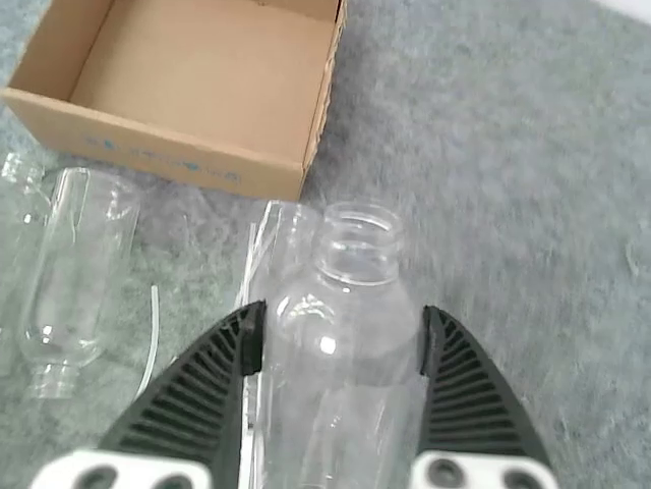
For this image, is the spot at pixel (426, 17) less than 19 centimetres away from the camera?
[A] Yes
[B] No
B
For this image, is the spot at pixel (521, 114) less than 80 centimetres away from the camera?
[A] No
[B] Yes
B
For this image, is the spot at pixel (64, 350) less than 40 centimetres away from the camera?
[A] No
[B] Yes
B
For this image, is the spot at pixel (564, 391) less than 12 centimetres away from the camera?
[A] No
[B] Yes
A
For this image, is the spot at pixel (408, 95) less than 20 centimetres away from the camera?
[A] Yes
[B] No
B
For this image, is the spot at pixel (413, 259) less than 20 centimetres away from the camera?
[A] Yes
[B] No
B
